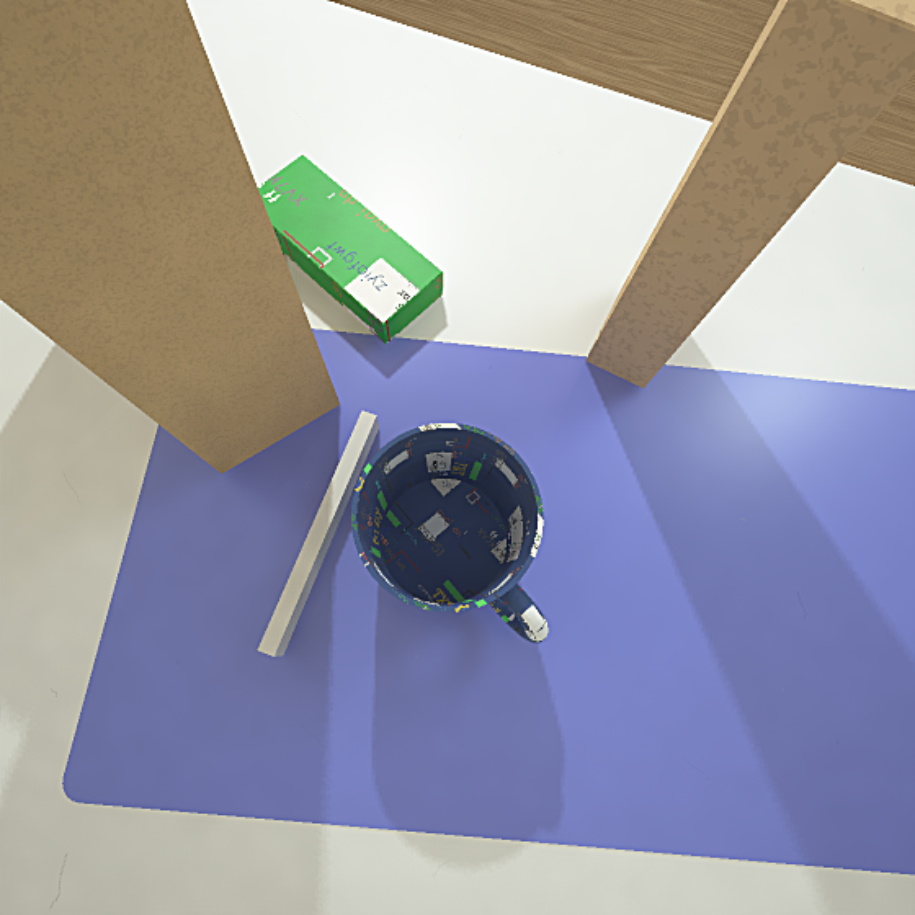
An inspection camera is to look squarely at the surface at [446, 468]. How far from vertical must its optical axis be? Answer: approx. 86 deg
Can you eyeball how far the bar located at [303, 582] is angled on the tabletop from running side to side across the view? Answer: approx. 71 deg
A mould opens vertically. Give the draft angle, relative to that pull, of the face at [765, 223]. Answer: approx. 0 deg
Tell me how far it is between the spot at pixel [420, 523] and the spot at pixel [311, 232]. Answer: approx. 7.3in
